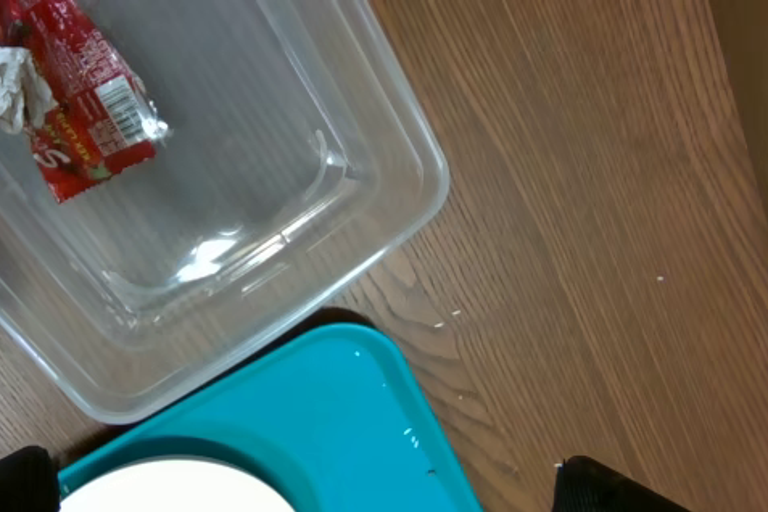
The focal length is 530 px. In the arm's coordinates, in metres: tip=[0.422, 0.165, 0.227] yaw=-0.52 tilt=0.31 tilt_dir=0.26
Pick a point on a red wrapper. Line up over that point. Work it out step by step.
Red wrapper: pixel (97, 137)
Where the gripper would land: (222, 257)
Offset right in the image ≈ -0.062 m
Offset up in the image ≈ 0.067 m
Image right, in the arm's axes = (cos(yaw), sin(yaw)) = (cos(-0.52), sin(-0.52)) = (0.868, -0.497)
Image up, in the arm's axes = (-sin(yaw), cos(yaw)) = (0.497, 0.868)
Move = offset right × image right + offset up × image up = -0.062 × (0.868, -0.497) + 0.067 × (0.497, 0.868) = (-0.021, 0.089) m
New position = tip + move = (0.422, 0.165) + (-0.021, 0.089) = (0.401, 0.254) m
Length of the move = √((-0.021)² + 0.089²) = 0.091 m
Lined up before moving (within 0.02 m)? 0.091 ≥ 0.02, so no
